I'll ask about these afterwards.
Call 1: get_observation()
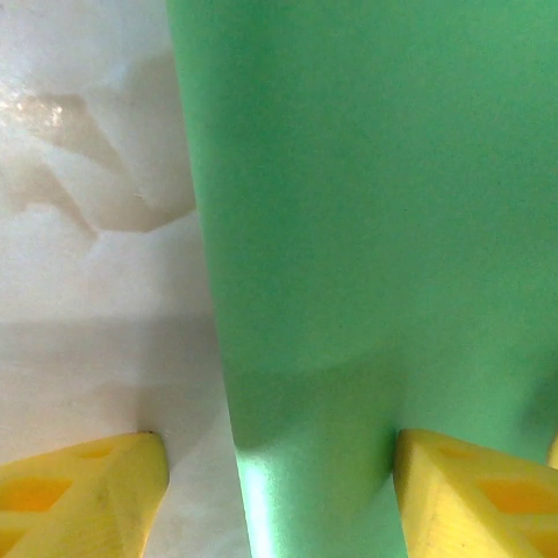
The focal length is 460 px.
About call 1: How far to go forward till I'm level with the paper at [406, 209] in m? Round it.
0.01 m
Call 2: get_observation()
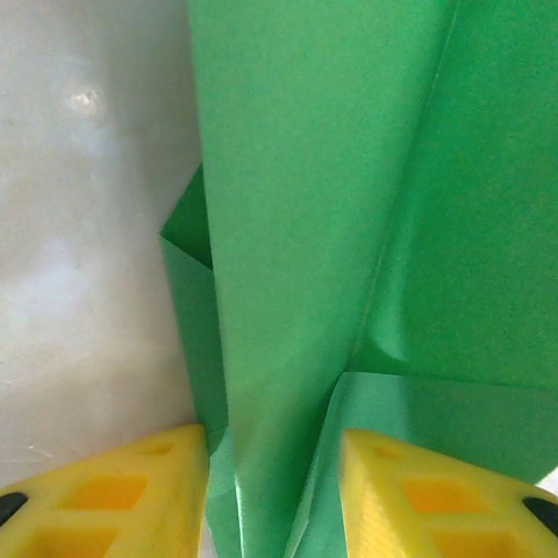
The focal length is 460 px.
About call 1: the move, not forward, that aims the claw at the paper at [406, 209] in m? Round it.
0.02 m to the right; 0.05 m up
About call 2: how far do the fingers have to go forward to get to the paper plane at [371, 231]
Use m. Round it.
0.01 m
